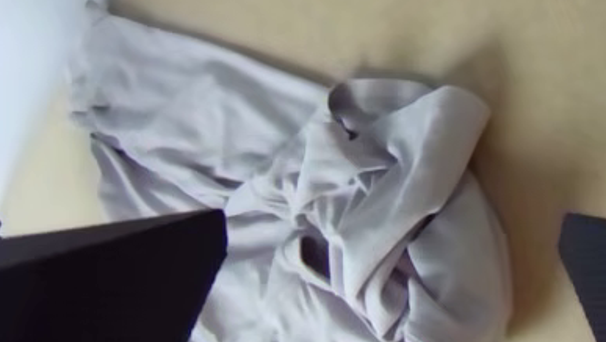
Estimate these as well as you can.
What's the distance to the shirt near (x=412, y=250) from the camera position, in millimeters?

approx. 266 mm

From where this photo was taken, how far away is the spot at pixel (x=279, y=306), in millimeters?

approx. 392 mm

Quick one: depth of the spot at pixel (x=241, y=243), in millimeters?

approx. 420 mm

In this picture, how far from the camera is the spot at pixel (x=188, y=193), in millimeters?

approx. 469 mm

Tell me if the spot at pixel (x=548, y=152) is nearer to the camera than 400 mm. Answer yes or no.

yes

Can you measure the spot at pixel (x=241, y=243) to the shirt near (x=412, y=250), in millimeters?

approx. 185 mm

